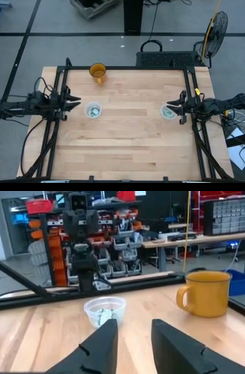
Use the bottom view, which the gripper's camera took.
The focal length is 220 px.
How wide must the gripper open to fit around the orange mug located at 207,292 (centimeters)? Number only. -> 12.2
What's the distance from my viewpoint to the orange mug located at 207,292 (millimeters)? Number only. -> 518
